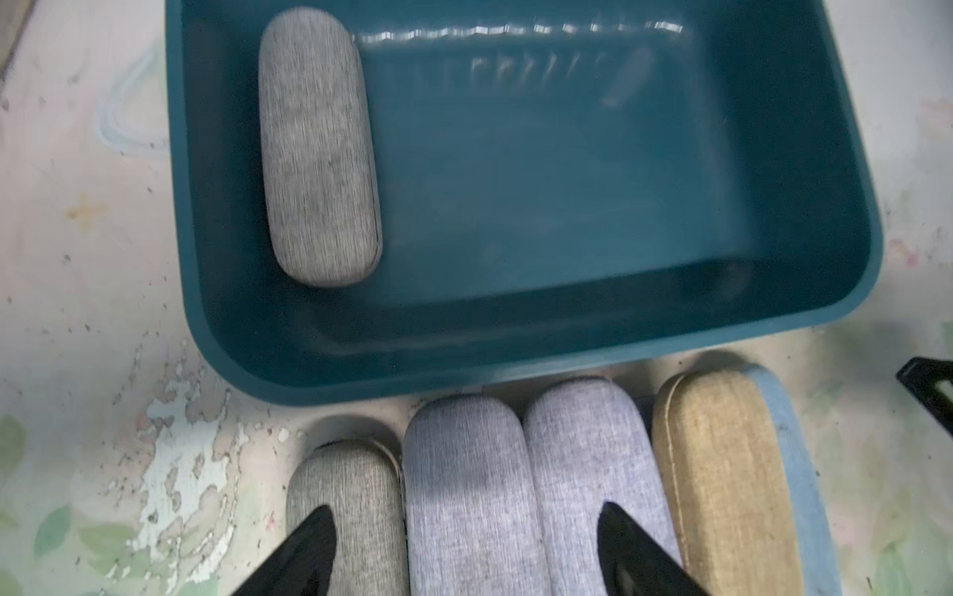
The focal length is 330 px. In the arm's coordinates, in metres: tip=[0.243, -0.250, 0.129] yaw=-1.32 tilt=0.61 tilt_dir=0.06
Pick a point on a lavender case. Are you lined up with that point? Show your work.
Lavender case: at (464, 449)
Going straight down, the gripper lands at: (450, 450)
Offset right in the image ≈ 0.006 m
Offset up in the image ≈ 0.000 m
Image right, in the arm's axes = (cos(yaw), sin(yaw)) = (cos(-1.32), sin(-1.32)) = (0.248, -0.969)
Image up, in the arm's axes = (-sin(yaw), cos(yaw)) = (0.969, 0.248)
Move = offset right × image right + offset up × image up = 0.006 × (0.248, -0.969) + 0.000 × (0.969, 0.248) = (0.001, -0.006) m
New position = tip + move = (0.243, -0.250) + (0.001, -0.006) = (0.244, -0.256) m
Length of the move = √(0.001² + (-0.006)²) = 0.006 m
Lined up (within 0.02 m)? 0.006 < 0.02, so yes
